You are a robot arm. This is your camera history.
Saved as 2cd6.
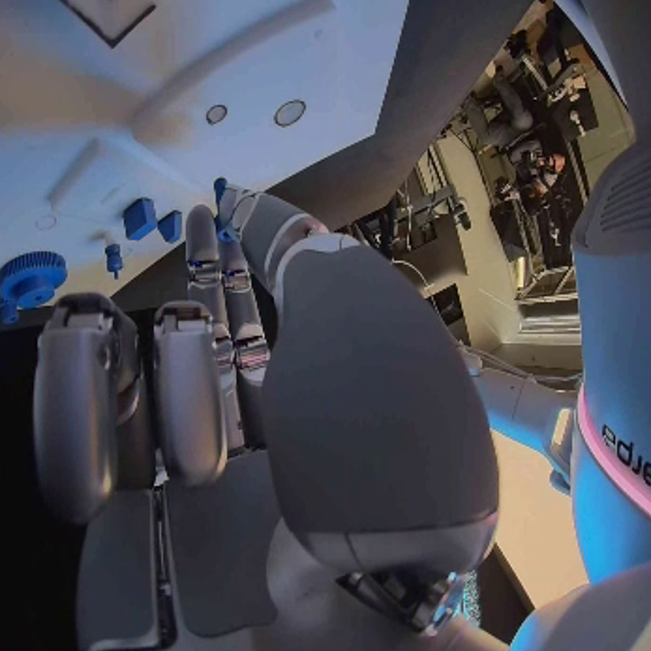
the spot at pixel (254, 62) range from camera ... 9 centimeters
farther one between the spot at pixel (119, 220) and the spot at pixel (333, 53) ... the spot at pixel (119, 220)
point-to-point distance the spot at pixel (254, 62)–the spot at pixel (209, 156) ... 7 centimeters
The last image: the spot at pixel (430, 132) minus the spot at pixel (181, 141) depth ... 18 centimeters
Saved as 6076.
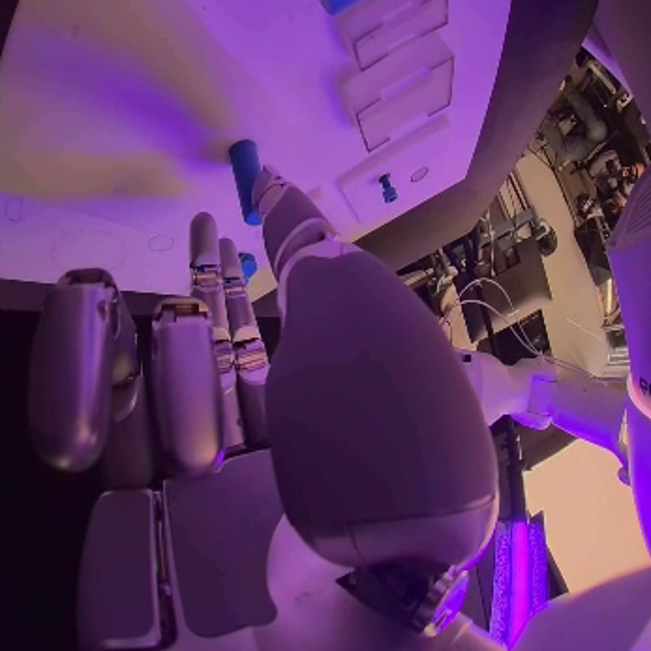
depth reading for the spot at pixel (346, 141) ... 17 centimeters
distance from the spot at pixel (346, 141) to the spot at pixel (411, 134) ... 6 centimeters
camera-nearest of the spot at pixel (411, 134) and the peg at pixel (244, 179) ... the peg at pixel (244, 179)
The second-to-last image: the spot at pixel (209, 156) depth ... 14 centimeters
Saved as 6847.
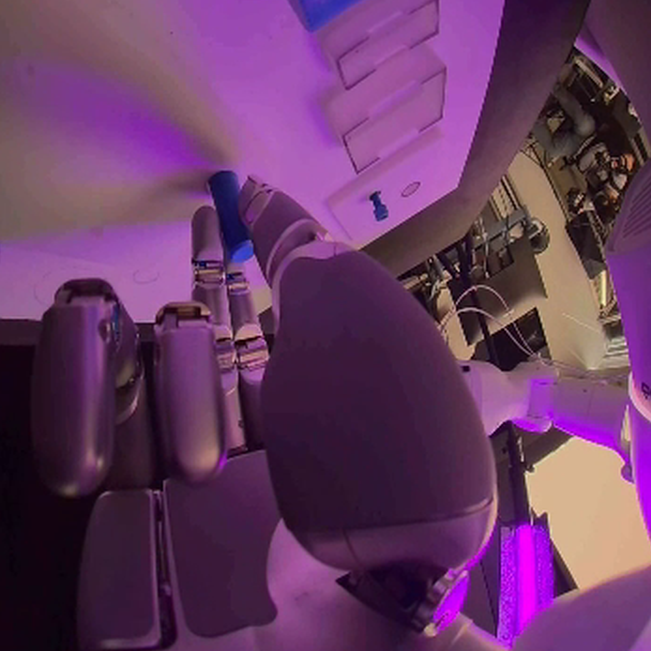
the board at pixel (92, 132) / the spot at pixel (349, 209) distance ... 20 centimeters
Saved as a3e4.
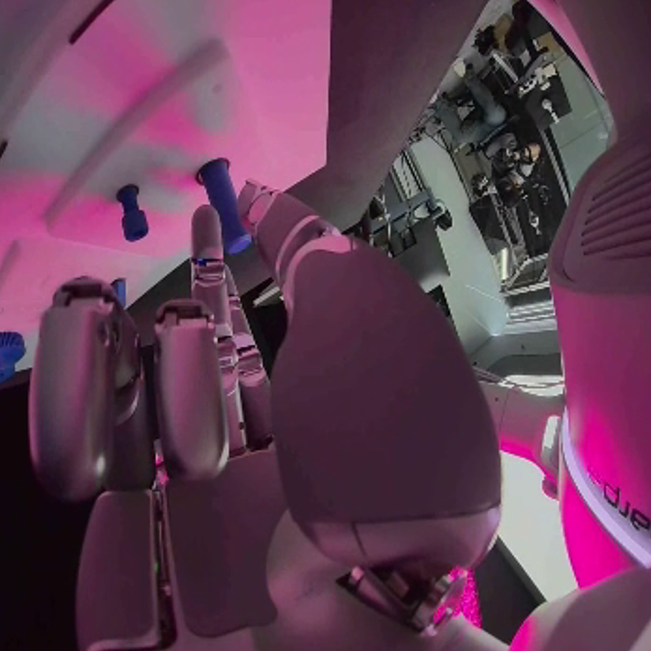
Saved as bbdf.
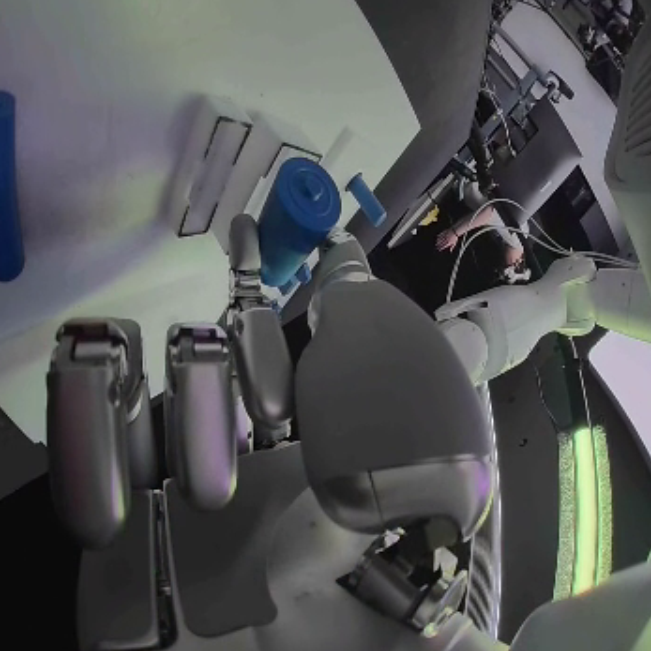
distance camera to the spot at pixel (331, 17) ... 8 centimeters
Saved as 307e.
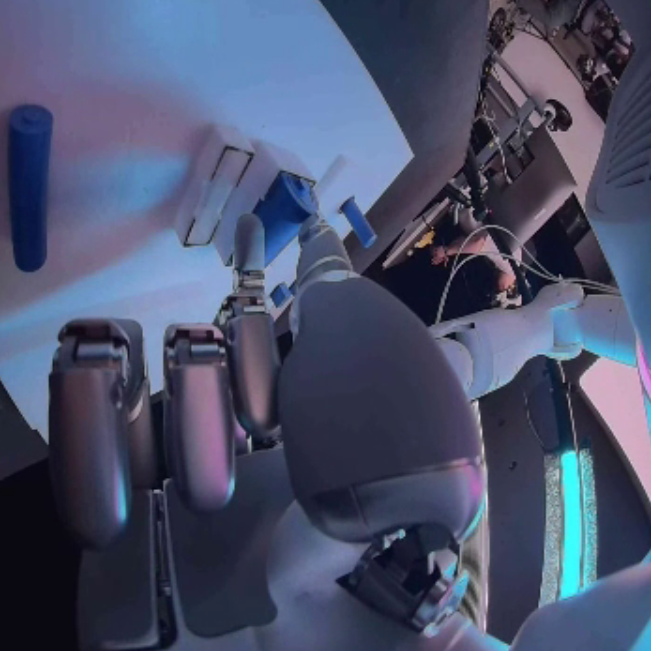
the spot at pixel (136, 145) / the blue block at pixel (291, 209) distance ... 8 centimeters
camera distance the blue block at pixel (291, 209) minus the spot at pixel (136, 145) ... 5 centimeters
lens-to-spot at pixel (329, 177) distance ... 19 centimeters
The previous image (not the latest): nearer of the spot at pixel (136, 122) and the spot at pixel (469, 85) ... the spot at pixel (136, 122)
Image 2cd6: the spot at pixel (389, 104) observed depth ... 19 centimeters
